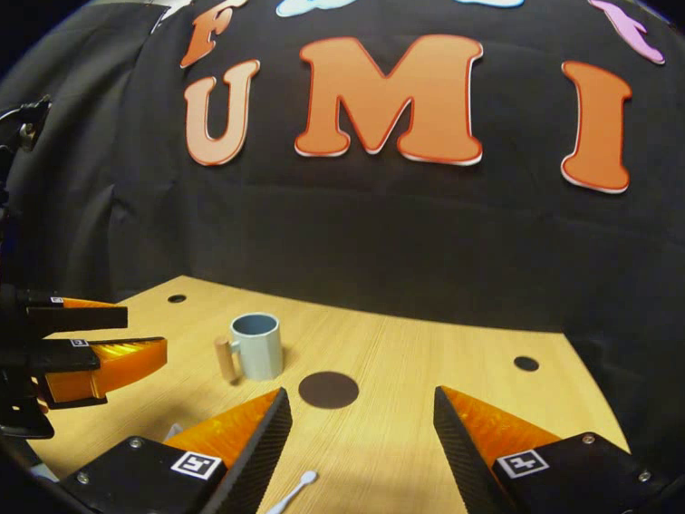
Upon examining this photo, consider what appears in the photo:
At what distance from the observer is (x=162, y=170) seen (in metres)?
0.701

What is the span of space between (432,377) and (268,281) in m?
0.473

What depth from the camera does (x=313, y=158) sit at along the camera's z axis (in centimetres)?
54.0

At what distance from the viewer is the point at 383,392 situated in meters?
0.376

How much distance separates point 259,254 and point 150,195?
450 mm

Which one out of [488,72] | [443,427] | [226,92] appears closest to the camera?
[443,427]

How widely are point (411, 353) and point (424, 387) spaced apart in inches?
3.73

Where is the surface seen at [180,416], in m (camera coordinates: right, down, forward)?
(-0.228, 0.244, 0.291)

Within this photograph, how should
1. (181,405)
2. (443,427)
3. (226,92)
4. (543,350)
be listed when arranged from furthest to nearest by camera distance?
1. (226,92)
2. (543,350)
3. (181,405)
4. (443,427)

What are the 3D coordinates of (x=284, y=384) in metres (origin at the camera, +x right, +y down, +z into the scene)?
(-0.089, 0.216, 0.387)

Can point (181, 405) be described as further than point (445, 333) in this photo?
No

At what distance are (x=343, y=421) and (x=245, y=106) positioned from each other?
706 mm

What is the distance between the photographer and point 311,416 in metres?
0.327

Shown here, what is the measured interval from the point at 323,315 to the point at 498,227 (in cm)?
41.2

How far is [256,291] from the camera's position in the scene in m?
0.728

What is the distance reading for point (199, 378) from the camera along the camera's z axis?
1.242ft

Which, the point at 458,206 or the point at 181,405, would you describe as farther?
the point at 458,206

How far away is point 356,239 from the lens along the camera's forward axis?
0.585m

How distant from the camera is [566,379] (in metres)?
0.354

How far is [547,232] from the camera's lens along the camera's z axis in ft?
1.454

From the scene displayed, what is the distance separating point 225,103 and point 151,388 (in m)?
0.689

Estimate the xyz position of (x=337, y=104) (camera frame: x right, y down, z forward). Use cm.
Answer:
(-1.4, -32.6, 47.4)

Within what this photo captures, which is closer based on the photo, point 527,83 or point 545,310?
point 527,83
